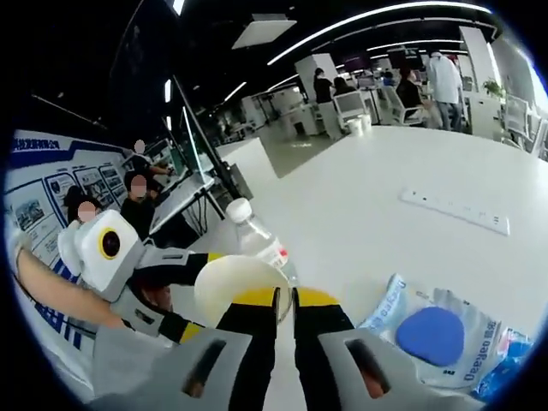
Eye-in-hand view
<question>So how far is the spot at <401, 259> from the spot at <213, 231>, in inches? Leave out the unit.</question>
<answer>21</answer>
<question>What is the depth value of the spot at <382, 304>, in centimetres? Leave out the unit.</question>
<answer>18</answer>
